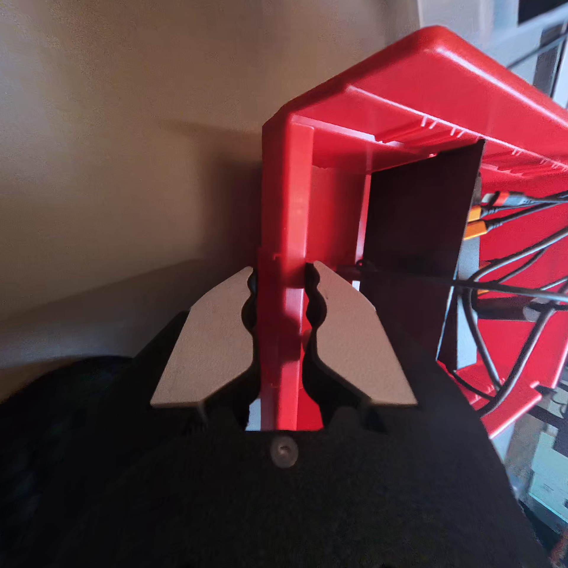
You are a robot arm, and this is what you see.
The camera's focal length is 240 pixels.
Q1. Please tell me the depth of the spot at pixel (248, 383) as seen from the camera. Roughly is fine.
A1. 7 cm.

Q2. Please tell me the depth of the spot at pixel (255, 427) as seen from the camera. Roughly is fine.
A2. 21 cm.

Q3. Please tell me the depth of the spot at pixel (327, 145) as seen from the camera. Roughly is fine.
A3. 13 cm.

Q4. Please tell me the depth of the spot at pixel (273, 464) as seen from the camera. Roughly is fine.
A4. 5 cm.

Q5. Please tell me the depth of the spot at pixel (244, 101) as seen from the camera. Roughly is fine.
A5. 14 cm.

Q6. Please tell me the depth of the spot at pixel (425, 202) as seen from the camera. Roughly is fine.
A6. 16 cm.

